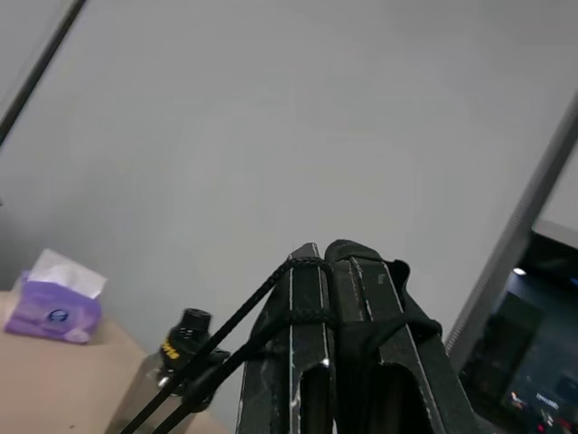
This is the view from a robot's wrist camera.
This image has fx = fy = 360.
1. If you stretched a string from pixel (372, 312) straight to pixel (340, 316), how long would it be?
6 mm
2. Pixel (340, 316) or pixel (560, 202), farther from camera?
Pixel (560, 202)
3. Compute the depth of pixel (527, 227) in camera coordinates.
721 mm
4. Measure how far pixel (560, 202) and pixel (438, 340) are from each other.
834 mm
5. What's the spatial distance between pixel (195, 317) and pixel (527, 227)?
677 mm
